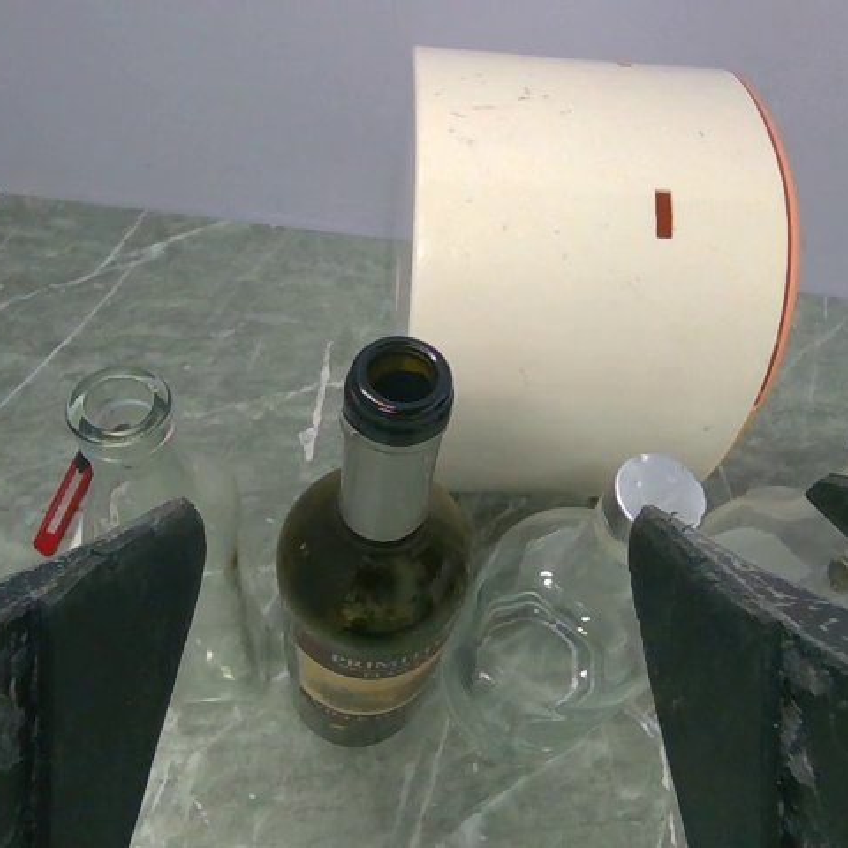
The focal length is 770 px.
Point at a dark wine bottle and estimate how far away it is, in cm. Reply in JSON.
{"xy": [377, 537], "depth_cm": 24.7}
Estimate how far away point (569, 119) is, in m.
0.34
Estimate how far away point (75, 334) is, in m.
0.54
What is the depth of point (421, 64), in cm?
35.7
